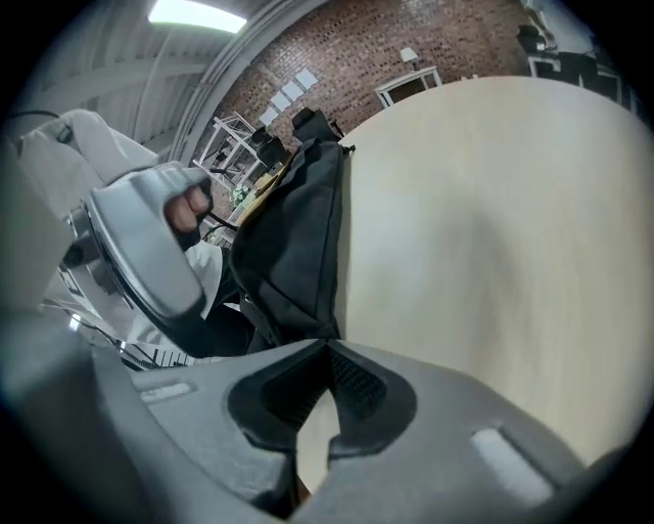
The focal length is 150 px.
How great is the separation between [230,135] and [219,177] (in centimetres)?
86.6

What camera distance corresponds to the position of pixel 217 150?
2287mm

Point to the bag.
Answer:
(297,247)

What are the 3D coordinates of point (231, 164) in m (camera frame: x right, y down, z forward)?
(-1.957, -1.972, 2.448)

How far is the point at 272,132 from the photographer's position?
7.256ft

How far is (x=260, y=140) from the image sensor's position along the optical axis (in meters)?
1.624

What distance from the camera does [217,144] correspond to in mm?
2074

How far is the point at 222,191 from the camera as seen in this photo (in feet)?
8.657

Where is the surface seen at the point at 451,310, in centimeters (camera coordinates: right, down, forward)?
(10.5, 4.1, 11.0)

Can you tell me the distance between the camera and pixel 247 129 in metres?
2.094

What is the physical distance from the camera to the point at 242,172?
258.7cm

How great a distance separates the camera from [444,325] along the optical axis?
4.26 inches
